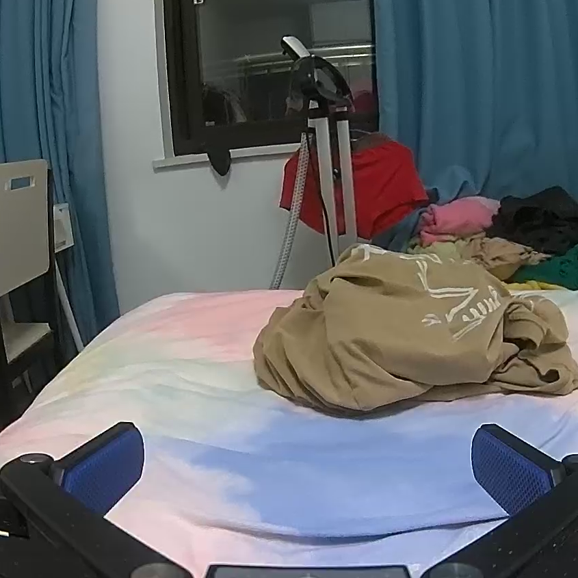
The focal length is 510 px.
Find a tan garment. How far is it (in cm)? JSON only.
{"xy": [390, 327], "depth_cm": 46.8}
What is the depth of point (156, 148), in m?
1.81
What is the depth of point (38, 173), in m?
1.35
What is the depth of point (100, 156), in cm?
180.8
